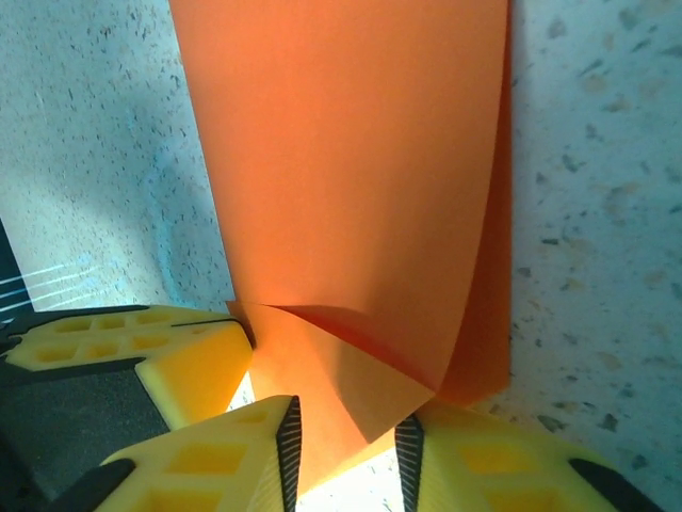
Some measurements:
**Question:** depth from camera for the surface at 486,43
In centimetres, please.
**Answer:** about 6.3 centimetres

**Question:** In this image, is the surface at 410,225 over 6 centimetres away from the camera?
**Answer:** yes

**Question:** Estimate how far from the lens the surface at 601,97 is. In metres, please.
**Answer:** about 0.055 metres

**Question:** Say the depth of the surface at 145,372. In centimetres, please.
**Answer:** about 10.6 centimetres

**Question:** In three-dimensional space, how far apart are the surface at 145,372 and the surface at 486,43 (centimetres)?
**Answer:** about 10.5 centimetres

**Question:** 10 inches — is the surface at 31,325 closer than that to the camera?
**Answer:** yes

